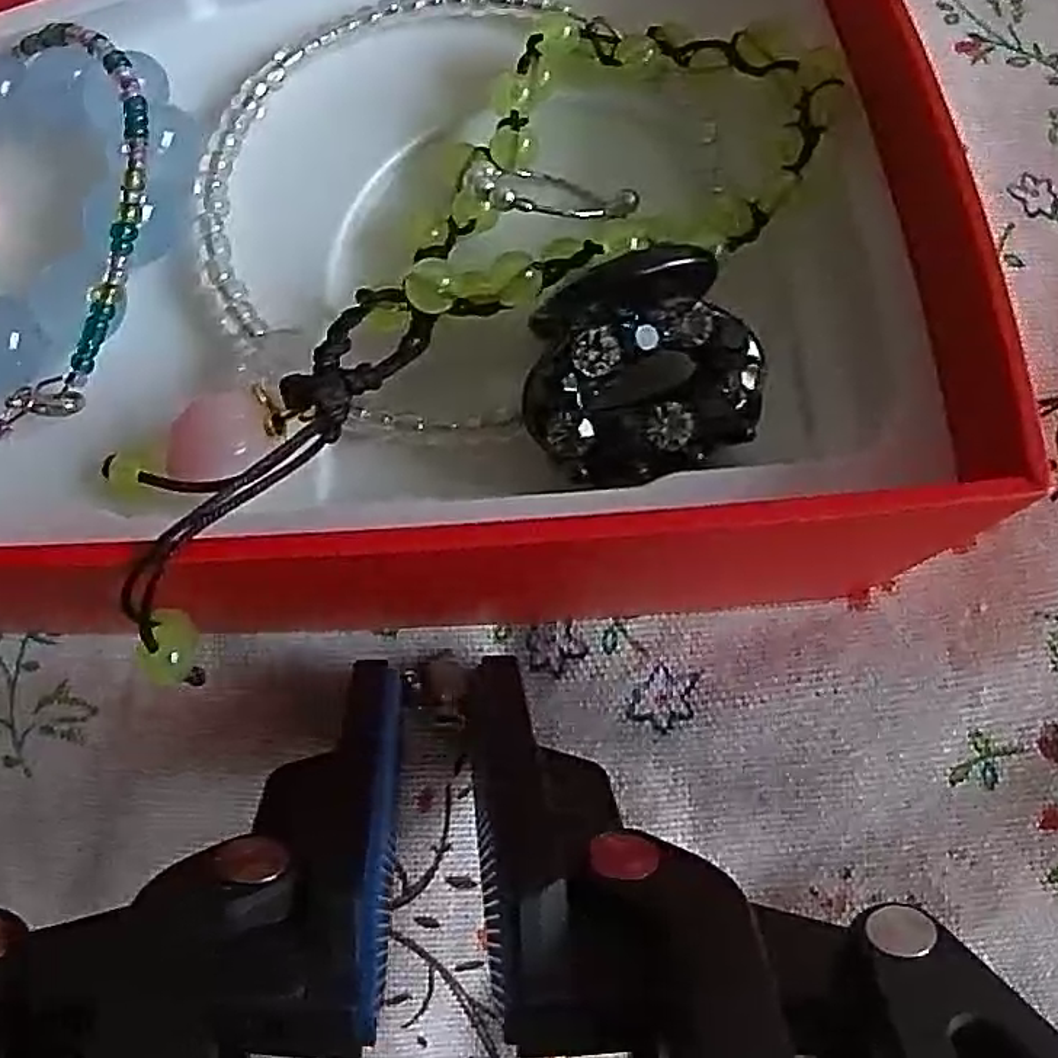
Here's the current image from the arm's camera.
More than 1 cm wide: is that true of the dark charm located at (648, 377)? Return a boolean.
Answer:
true
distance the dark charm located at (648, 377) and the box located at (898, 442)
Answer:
~2.6 cm
